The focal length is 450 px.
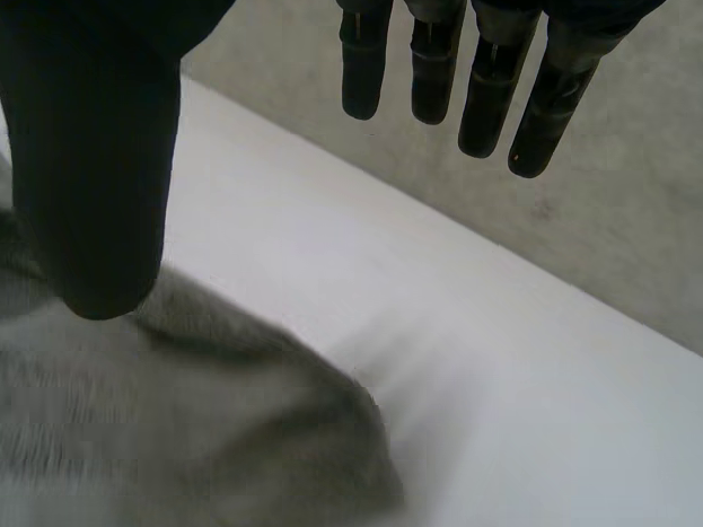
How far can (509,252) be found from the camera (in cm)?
62.5

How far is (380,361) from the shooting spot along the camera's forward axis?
0.437 metres

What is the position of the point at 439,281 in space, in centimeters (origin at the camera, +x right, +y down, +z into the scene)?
(10.8, 2.2, 54.5)

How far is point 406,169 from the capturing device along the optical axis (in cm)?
68.0

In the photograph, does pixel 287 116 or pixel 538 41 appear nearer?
pixel 538 41

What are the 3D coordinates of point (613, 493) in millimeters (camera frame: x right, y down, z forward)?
(220, 193, 373)

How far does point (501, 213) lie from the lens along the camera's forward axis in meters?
0.622

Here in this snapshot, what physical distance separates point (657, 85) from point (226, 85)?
2.225ft

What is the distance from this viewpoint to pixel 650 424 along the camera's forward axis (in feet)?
1.443

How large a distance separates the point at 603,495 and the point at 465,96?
485mm

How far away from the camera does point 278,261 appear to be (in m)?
0.504

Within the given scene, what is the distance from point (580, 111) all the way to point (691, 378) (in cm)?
33.7

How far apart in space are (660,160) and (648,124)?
0.044 metres

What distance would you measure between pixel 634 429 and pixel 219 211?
0.502 meters

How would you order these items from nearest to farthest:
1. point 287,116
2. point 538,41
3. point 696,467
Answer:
point 696,467 → point 538,41 → point 287,116

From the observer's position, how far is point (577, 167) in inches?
21.97

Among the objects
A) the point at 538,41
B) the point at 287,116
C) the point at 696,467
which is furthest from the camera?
the point at 287,116

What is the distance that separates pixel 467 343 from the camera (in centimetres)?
48.0

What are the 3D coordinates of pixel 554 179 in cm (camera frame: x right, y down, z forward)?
(26.5, -10.9, 57.6)

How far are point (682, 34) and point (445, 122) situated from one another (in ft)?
0.906

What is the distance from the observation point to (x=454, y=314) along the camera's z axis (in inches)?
20.01

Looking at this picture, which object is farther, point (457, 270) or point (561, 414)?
point (457, 270)

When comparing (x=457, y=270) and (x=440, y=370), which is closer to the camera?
(x=440, y=370)
